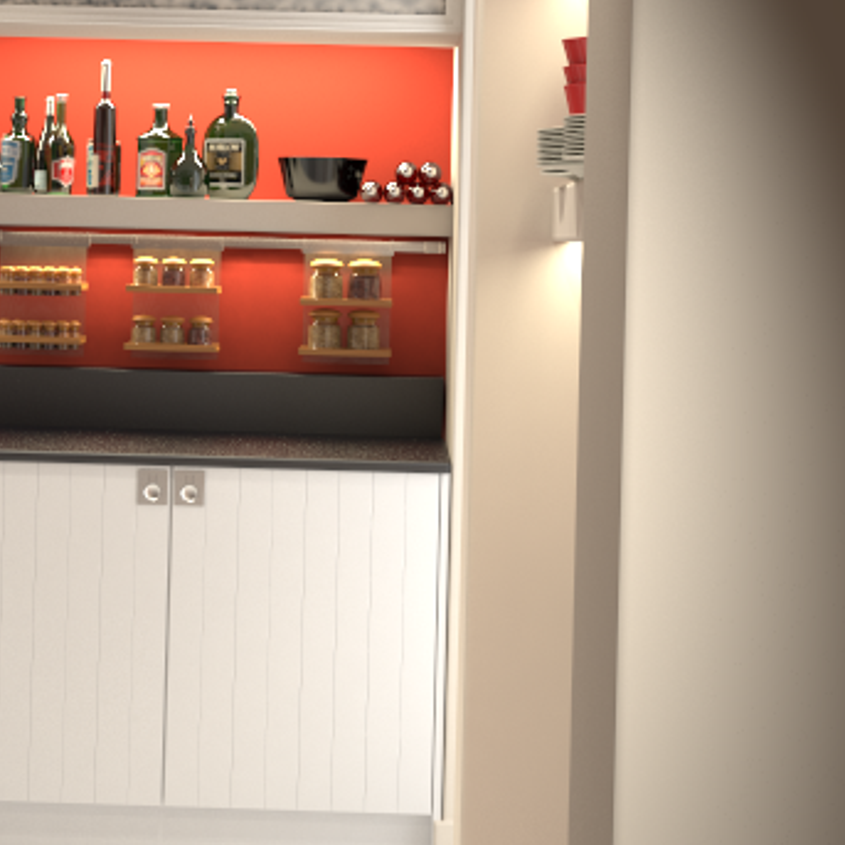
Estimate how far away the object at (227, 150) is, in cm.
601.5
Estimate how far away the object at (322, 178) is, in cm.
601.7
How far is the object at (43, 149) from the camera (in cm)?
609.2
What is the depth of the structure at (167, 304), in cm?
608.6
